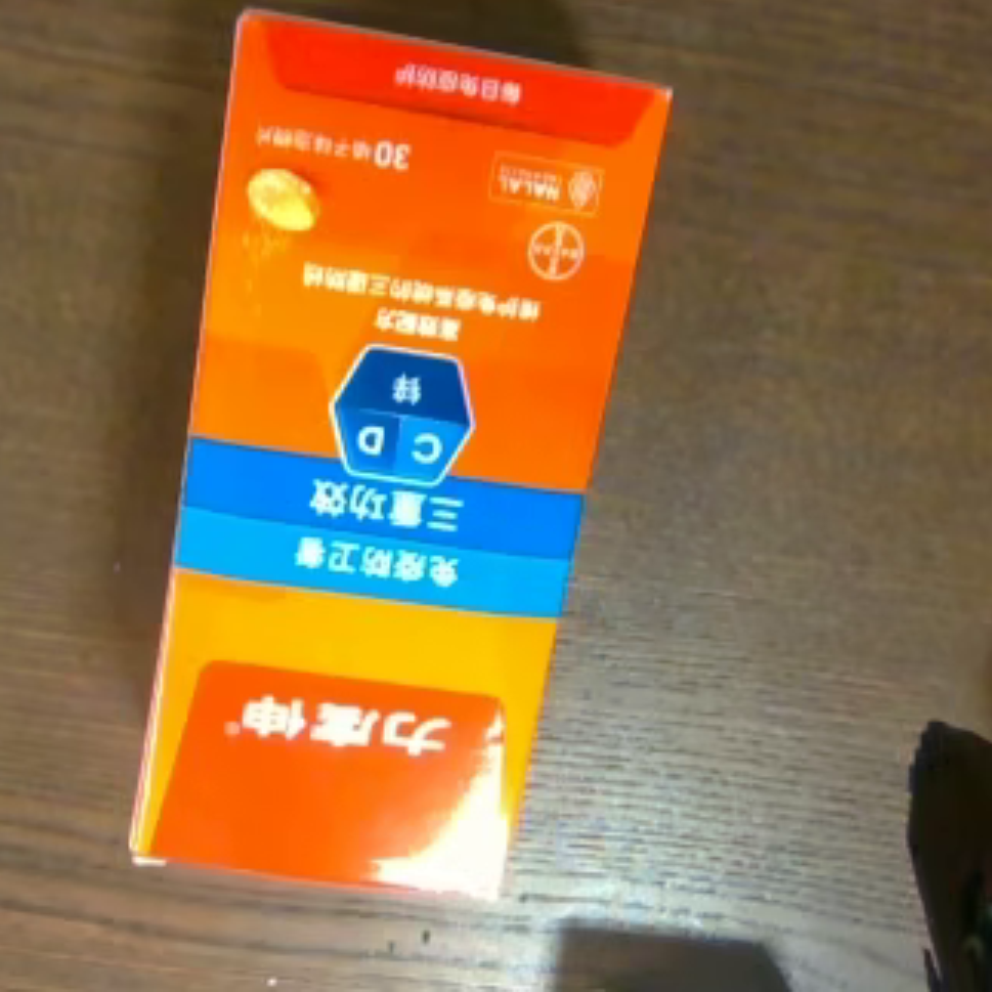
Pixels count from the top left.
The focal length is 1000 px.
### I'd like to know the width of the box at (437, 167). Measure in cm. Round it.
7 cm

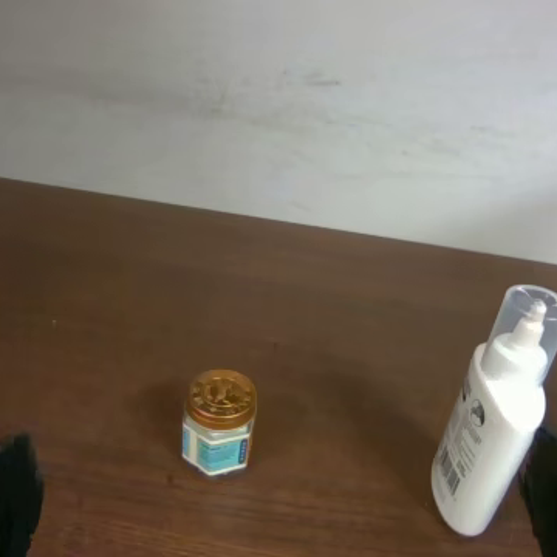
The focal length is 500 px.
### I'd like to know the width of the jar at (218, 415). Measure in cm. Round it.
4 cm

